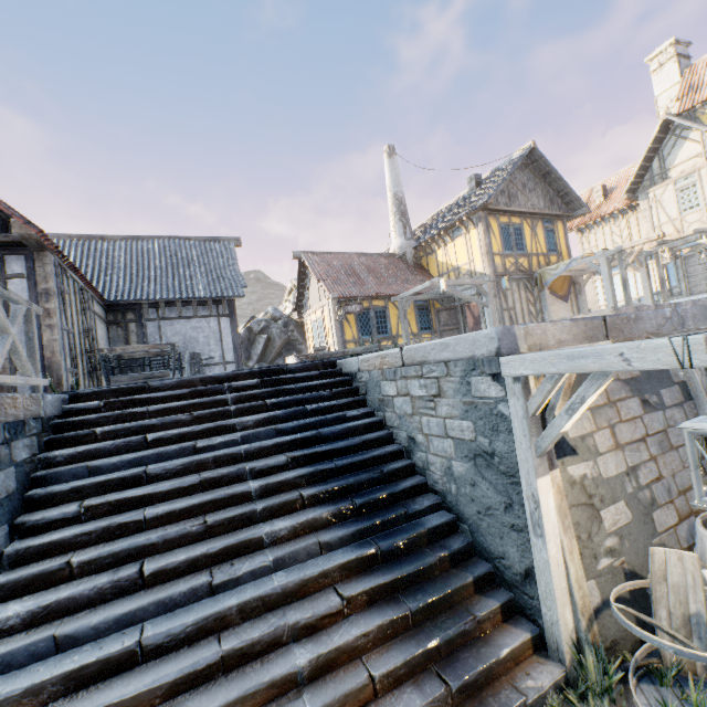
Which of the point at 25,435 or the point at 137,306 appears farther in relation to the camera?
the point at 137,306

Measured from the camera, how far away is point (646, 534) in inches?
153

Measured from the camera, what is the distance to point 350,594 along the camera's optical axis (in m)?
3.42

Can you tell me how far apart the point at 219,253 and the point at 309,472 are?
40.3 ft

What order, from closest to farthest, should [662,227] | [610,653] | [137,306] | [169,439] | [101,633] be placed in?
[101,633] < [610,653] < [169,439] < [137,306] < [662,227]

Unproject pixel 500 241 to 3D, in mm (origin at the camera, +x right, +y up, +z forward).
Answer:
(6675, 5075, 16000)

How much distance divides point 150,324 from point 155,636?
11348 mm

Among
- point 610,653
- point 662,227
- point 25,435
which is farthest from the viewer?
point 662,227

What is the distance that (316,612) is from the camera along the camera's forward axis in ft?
10.7

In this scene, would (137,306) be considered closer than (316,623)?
No

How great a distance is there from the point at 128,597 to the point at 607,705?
406cm

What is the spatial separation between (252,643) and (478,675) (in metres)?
1.98

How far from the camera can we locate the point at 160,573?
343 centimetres

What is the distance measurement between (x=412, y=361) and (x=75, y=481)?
436 centimetres

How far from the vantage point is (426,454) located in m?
4.75

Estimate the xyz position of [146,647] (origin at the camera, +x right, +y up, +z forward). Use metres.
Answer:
(-1.71, -2.43, 2.92)

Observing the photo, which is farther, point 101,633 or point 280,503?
point 280,503

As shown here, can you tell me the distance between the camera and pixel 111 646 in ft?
9.43

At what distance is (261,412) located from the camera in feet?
18.6

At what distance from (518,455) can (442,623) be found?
1.76 m

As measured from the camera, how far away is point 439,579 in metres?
3.75

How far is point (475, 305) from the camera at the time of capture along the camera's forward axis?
74.4 ft

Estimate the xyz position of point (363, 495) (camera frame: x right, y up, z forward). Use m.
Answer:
(0.13, -1.80, 4.49)
